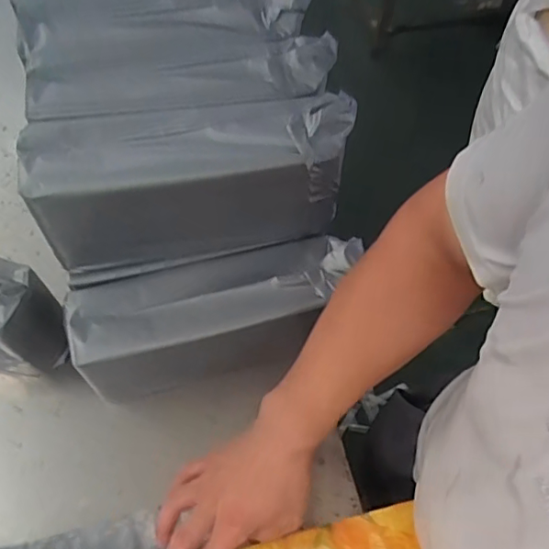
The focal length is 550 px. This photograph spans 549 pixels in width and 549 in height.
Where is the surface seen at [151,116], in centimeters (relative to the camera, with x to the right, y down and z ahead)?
(-12.1, -15.5, 53.8)

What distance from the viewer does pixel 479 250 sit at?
367mm

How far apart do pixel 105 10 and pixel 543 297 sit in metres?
0.573

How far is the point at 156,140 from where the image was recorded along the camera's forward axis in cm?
52.5

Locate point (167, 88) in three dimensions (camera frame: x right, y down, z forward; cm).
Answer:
(-10.8, -18.7, 55.6)

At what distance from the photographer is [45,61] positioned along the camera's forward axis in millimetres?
574

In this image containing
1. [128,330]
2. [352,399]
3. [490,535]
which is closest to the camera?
[490,535]

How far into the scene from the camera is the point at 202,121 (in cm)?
53.3

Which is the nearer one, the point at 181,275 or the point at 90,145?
the point at 90,145

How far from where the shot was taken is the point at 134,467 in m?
0.633

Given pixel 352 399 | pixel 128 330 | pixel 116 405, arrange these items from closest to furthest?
1. pixel 352 399
2. pixel 128 330
3. pixel 116 405

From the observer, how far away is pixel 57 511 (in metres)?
0.612

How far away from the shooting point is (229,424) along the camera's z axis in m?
0.661

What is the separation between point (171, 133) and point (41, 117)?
131mm

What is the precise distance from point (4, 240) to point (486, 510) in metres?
0.722

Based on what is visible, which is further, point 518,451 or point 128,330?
point 128,330

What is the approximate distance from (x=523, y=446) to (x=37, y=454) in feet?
1.791

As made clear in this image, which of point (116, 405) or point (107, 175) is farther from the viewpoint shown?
point (116, 405)

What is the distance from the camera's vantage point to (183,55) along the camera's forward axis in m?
0.578

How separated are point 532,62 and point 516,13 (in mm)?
314

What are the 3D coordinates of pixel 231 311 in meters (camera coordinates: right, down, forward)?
(-0.046, 0.040, 0.599)

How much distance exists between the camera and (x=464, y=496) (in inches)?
13.53

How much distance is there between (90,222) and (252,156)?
17.1 centimetres
